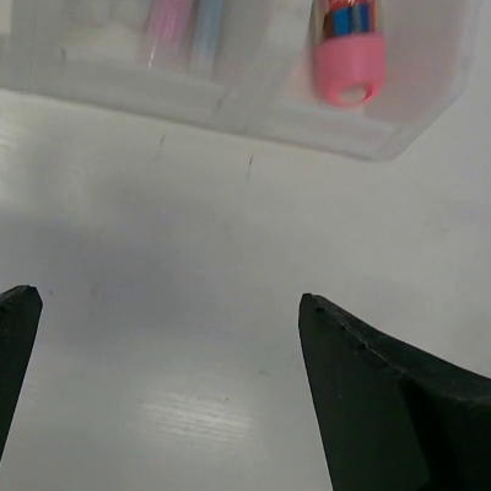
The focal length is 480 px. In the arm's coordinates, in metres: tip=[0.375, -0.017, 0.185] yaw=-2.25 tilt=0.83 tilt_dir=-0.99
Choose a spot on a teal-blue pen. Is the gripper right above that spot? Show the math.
Teal-blue pen: at (203, 43)
Spot straight below the gripper: (92, 247)
Offset right in the picture ≈ 0.064 m
Offset up in the picture ≈ 0.126 m
Picture right, in the arm's axes = (cos(yaw), sin(yaw)) = (cos(-2.25), sin(-2.25)) = (-0.628, -0.778)
Picture up, in the arm's axes = (-sin(yaw), cos(yaw)) = (0.778, -0.628)
Move = offset right · picture right + offset up · picture up = 0.064 · (-0.628, -0.778) + 0.126 · (0.778, -0.628) = (0.058, -0.129) m
Target = tip + move = (0.375, -0.017) + (0.058, -0.129) = (0.433, -0.146) m
Length of the move = √(0.058² + (-0.129)²) = 0.141 m
Lined up (within 0.02 m)? 0.141 ≥ 0.02, so no
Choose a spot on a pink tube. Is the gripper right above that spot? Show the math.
Pink tube: at (350, 65)
Spot straight below the gripper: (92, 247)
Offset right in the picture ≈ 0.155 m
Offset up in the picture ≈ 0.116 m
Picture right, in the arm's axes = (cos(yaw), sin(yaw)) = (cos(-2.25), sin(-2.25)) = (-0.628, -0.778)
Picture up, in the arm's axes = (-sin(yaw), cos(yaw)) = (0.778, -0.628)
Move = offset right · picture right + offset up · picture up = 0.155 · (-0.628, -0.778) + 0.116 · (0.778, -0.628) = (-0.007, -0.193) m
Target = tip + move = (0.375, -0.017) + (-0.007, -0.193) = (0.368, -0.210) m
Length of the move = √((-0.007)² + (-0.193)²) = 0.193 m
Lined up (within 0.02 m)? 0.193 ≥ 0.02, so no
